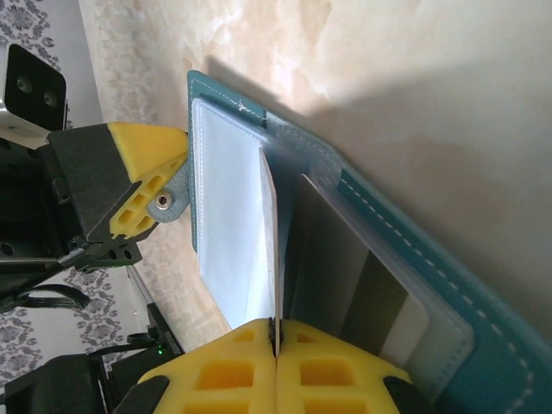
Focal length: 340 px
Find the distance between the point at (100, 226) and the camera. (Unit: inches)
About 6.4 in from the camera.
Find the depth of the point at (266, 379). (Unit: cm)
Somewhere near 6.2 cm.
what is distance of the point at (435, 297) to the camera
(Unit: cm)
7.1 cm or so.
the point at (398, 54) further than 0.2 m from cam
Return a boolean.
false
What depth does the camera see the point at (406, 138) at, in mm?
Its depth is about 76 mm.
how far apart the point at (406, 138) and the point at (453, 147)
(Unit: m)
approx 0.011 m
